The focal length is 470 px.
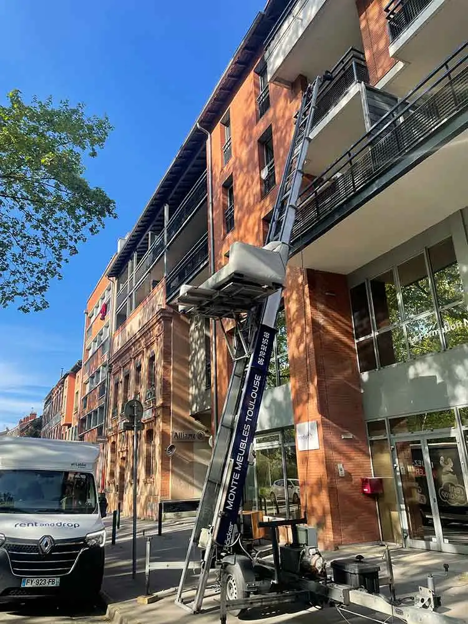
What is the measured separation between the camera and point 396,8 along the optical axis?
11039 millimetres

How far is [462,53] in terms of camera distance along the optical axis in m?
9.97

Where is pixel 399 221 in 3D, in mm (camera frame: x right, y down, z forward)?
(3651, -1994, 10344)

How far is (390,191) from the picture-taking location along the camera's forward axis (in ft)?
30.7

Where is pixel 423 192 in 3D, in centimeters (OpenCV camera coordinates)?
(378, -238, 933)

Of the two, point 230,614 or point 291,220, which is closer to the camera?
point 230,614

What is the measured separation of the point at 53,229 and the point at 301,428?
9244mm

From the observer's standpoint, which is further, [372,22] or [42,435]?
[42,435]

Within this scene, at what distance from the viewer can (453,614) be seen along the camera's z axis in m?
5.47

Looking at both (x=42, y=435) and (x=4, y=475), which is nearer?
(x=4, y=475)

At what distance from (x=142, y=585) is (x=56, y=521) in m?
2.09

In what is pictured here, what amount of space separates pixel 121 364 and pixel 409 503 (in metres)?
22.6

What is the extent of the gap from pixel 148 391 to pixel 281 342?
37.2ft

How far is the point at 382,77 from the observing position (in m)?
11.5

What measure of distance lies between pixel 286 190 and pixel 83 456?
624cm

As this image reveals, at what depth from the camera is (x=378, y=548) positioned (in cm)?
1026

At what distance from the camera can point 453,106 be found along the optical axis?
8.61 m

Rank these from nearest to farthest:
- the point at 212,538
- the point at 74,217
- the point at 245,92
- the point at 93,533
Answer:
the point at 212,538, the point at 93,533, the point at 74,217, the point at 245,92

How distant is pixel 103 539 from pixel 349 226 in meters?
7.94

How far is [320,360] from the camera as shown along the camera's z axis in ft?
39.0

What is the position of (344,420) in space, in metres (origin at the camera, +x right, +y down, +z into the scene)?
(2.74, 2.68, 11.58)

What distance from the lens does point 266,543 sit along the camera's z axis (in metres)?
10.5

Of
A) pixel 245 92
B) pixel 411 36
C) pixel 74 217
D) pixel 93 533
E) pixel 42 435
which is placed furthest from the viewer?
pixel 42 435
